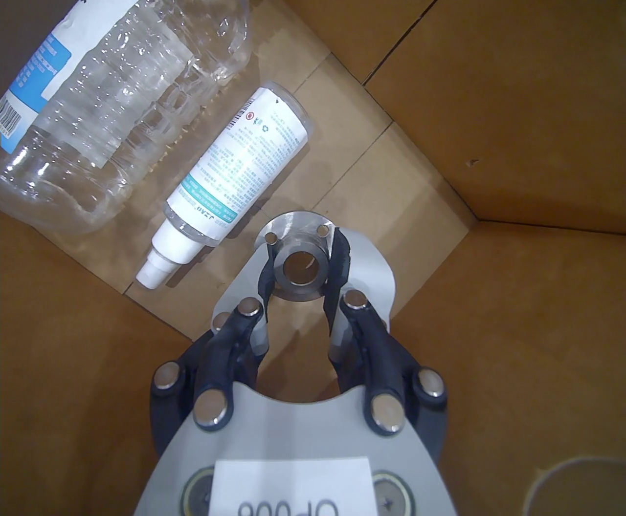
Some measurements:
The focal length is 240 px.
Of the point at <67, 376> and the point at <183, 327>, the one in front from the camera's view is the point at <67, 376>.
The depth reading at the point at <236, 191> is 13.3 centimetres.
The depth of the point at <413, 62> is 11.3 centimetres.
